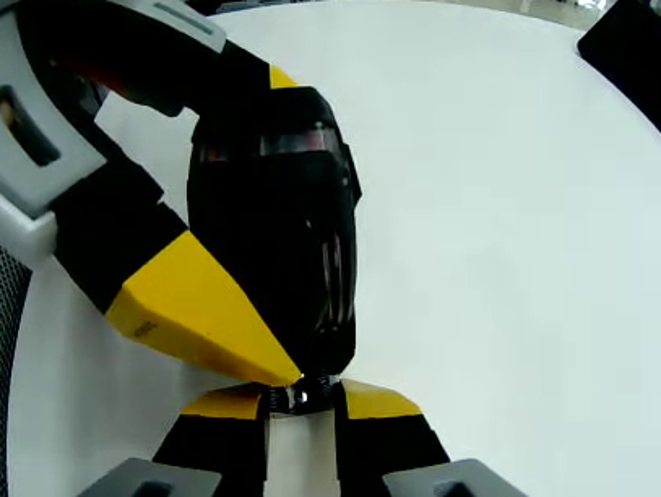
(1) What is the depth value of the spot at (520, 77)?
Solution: It's 26.0 centimeters away.
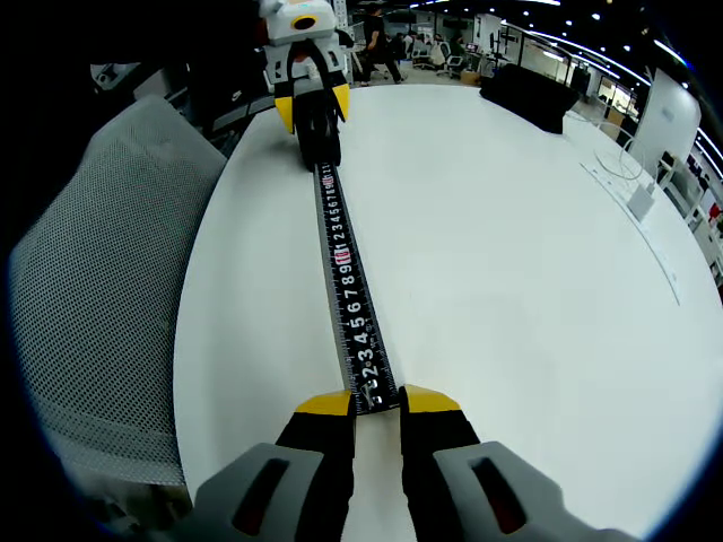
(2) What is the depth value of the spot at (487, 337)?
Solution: It's 13.6 centimeters away.
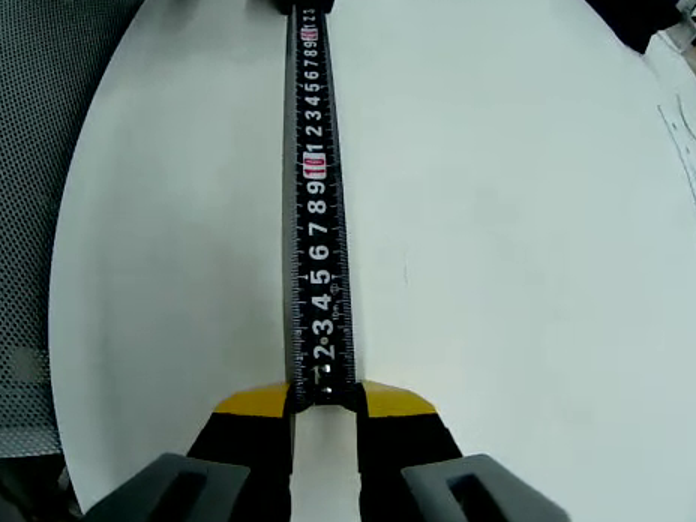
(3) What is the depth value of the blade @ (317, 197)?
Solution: It's 13.5 centimeters away.
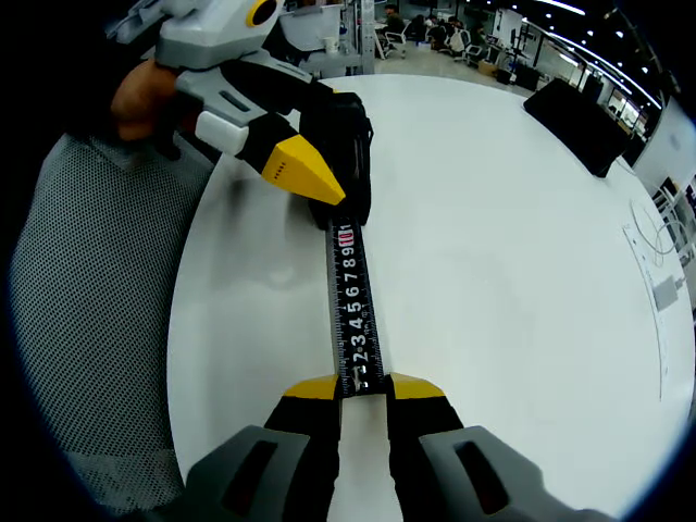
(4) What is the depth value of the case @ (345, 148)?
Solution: It's 12.8 centimeters away.
